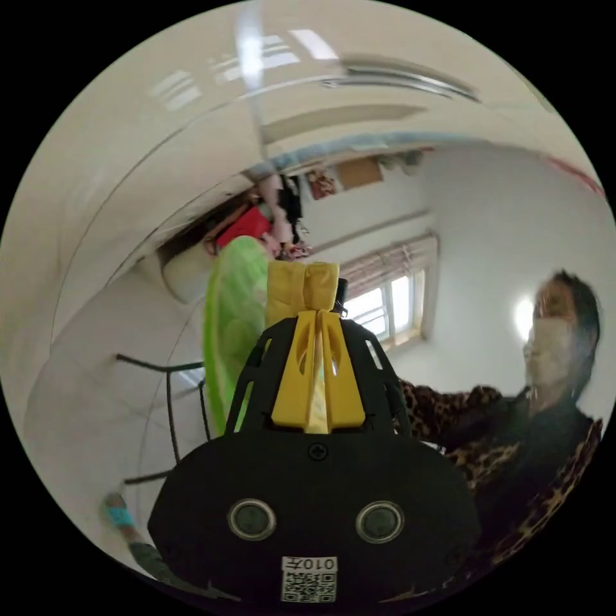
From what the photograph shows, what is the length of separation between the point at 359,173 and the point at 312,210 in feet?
2.526

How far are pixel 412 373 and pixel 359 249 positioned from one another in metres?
2.620

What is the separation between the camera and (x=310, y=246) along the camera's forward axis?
2352 mm

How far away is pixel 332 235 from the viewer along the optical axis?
230.2 cm

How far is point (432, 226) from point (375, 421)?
10.385 ft

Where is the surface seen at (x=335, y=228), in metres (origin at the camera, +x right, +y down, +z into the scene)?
(0.349, -1.146, 2.242)

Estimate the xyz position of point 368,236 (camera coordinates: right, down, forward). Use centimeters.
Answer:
(80.6, -106.2, 227.0)

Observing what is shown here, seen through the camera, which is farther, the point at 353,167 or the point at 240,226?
the point at 353,167

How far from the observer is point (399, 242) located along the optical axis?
7.682 feet

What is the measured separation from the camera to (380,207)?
2123 mm

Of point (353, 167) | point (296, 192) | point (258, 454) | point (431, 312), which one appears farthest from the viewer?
point (431, 312)

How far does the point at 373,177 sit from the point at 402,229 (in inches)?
33.24

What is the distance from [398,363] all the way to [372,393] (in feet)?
13.100

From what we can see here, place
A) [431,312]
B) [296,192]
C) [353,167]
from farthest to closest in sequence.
[431,312] > [353,167] > [296,192]

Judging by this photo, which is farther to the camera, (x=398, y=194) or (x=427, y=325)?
(x=427, y=325)

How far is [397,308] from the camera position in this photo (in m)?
3.348

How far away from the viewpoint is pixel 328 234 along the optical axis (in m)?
2.287

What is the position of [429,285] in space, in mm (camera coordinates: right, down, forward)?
(2092, -496, 2737)

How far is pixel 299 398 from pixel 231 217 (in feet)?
4.390

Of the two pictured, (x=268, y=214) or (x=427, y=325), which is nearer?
(x=268, y=214)

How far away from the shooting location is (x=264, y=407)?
6.4 cm

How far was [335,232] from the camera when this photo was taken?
227.7 cm

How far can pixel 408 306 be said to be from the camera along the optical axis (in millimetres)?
3356
